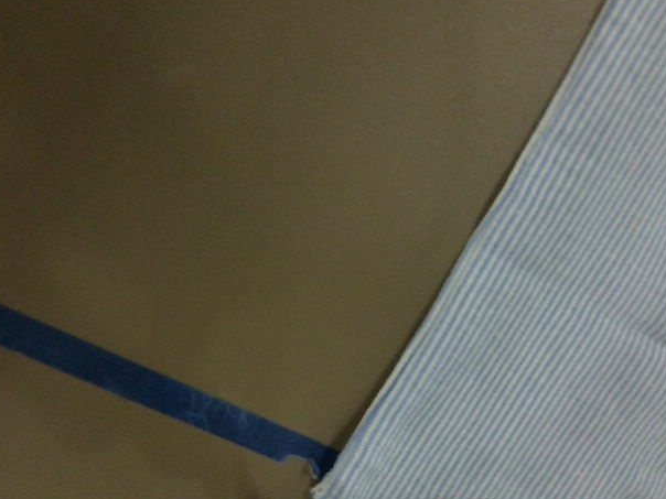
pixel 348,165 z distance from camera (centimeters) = 13.5
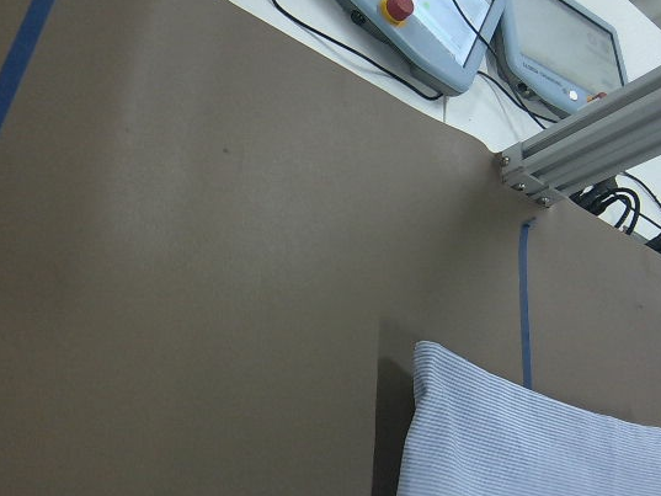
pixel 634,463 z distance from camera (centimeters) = 48.5
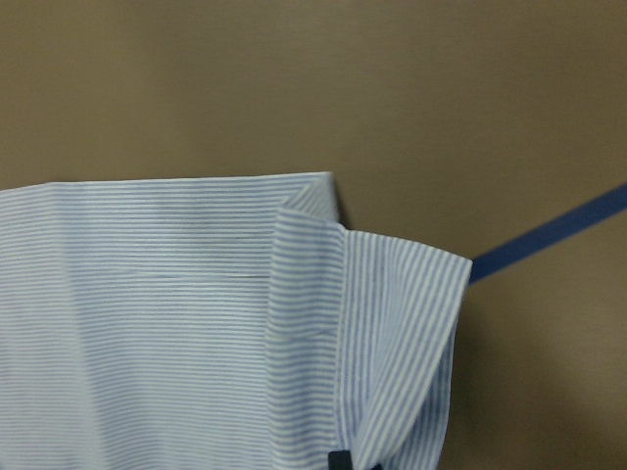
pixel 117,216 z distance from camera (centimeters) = 24.9
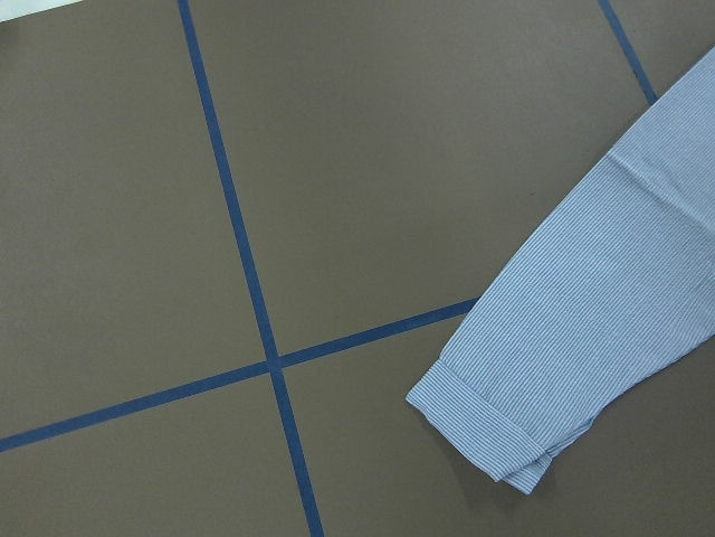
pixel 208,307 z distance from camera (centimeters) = 44.1
